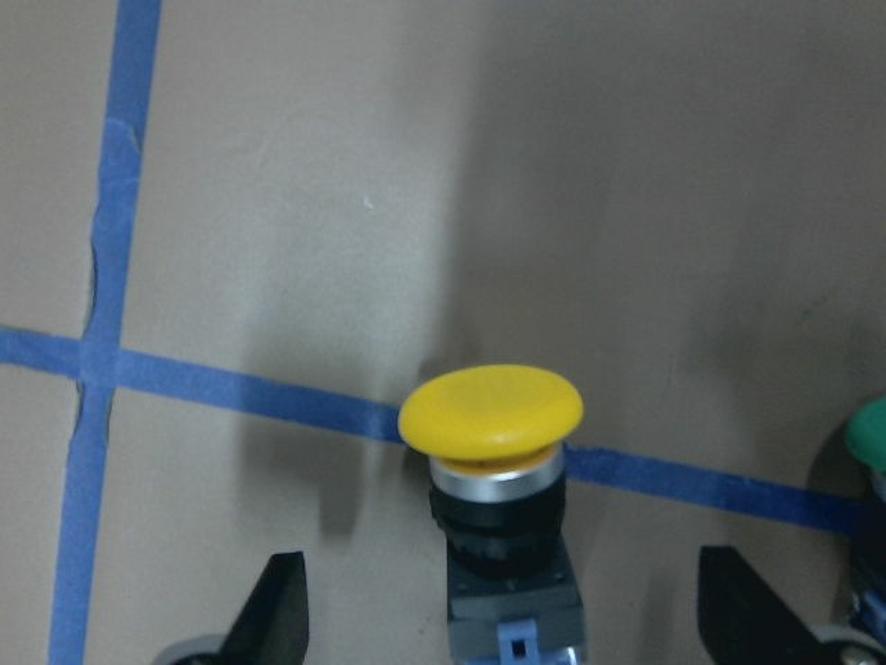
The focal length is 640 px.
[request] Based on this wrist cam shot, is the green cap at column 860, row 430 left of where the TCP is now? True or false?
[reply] False.
